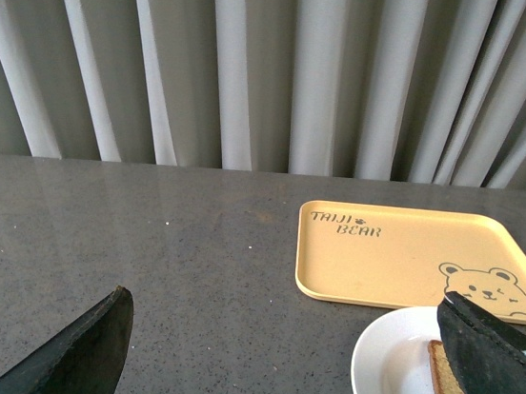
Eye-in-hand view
* **claw alignment to the plate near (394, 392) (centimetres; use signs: + is right and up):** [+12, -23]
* **forward gap from fingertips along the tool axis to the plate near (394, 392) (centimetres):** 14
